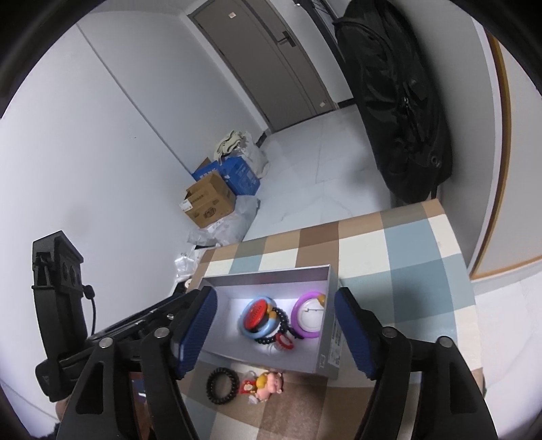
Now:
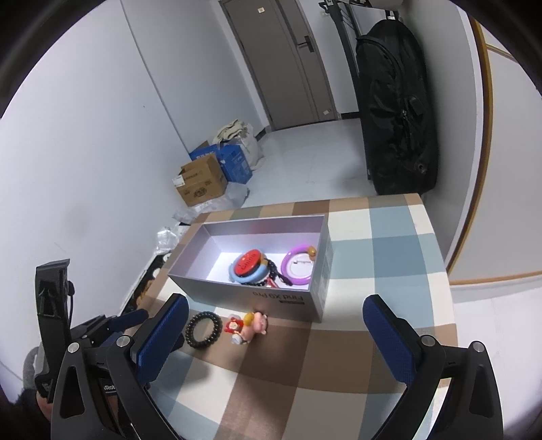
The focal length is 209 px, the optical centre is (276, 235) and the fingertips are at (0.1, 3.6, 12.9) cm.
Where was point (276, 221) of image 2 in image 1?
[277, 273]
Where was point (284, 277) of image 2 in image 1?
[295, 331]
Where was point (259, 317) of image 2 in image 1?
[272, 379]
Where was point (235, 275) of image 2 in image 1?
[245, 330]
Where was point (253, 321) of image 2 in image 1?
[267, 384]
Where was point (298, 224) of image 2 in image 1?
[303, 274]
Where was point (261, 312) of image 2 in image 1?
[274, 372]
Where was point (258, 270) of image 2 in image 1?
[267, 324]
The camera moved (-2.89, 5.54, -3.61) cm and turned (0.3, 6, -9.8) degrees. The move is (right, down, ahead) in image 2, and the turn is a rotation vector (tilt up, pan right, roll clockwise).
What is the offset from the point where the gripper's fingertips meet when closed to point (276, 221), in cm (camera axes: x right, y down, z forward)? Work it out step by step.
Same point in image 1: (277, 273)
Lens distortion: small
Corrected for the turn = (277, 273) rotated by (-0.3, -6, 9.8) degrees = (248, 272)
Disparity in y = 272 - 221 = 51 px
Pixels from centre = 272 - 235 = 37 px
Depth = (focal length * move down - pixels from centre * move ahead) / disparity = (209 * 5.54 - 37 * (-3.61)) / 51 = (1157.86 - (-133.57)) / 51 = 1291.43 / 51 = 25.3 cm
Right of the camera = (x - centre x) * depth / focal length = (276 - 276) * 25.3 / 209 = 0.0 cm
Down from the camera = (y - centre y) * depth / focal length = (221 - 235) * 25.3 / 209 = -1.7 cm
Offset = (right, down, depth) - fingertips = (0.0, -1.7, 25.3) - (0.1, 3.6, 12.9) = (-0.1, -5.3, 12.4) cm
Would the fingertips close on that exact spot? no
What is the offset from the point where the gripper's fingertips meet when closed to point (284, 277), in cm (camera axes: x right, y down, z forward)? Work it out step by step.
Same point in image 1: (295, 331)
Lens distortion: too large to triangulate
Estimated depth: about 23.7 cm
Right of the camera = (x - centre x) * depth / focal length = (284 - 276) * 23.7 / 209 = 0.9 cm
Down from the camera = (y - centre y) * depth / focal length = (277 - 235) * 23.7 / 209 = 4.8 cm
Offset = (right, down, depth) - fingertips = (0.9, 4.8, 23.7) - (0.1, 3.6, 12.9) = (0.8, 1.2, 10.8) cm
Would the fingertips close on that exact spot? no
